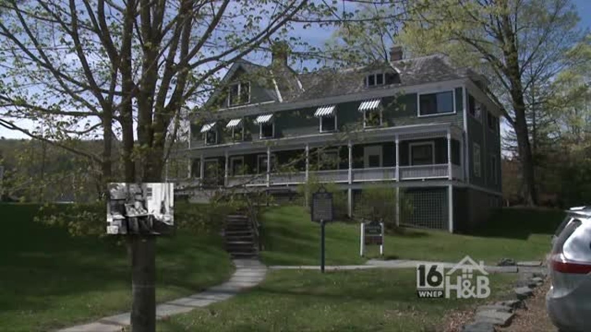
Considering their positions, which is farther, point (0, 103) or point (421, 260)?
point (421, 260)

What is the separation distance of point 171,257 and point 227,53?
34.1 ft

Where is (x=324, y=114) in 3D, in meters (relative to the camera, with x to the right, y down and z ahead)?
(1.62, -2.83, 34.84)

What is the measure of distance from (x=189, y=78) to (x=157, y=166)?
110 cm

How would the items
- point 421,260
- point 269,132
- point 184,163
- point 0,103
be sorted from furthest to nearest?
point 269,132 > point 421,260 > point 184,163 > point 0,103

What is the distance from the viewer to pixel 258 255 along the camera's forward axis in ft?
67.1

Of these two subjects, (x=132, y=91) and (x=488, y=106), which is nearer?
(x=132, y=91)

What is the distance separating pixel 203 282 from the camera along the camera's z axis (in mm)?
13789

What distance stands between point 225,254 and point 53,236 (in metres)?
5.01

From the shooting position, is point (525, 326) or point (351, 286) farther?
point (351, 286)

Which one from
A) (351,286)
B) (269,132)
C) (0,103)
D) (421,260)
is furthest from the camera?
(269,132)

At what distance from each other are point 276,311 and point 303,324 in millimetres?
1046

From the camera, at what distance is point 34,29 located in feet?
24.4

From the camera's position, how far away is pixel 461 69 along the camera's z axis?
110 feet

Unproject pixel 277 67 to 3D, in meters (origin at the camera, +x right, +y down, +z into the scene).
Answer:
(-0.23, -1.25, 7.95)

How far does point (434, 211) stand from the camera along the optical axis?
3125cm

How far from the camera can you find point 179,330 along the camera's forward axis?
328 inches

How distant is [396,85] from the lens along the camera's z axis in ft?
109

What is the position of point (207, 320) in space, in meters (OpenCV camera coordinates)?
(-1.24, 2.18, 8.90)

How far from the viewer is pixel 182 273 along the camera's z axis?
14.5 m

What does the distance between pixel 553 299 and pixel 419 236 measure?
20.7m

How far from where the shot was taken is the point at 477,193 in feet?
116

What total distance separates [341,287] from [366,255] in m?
8.60
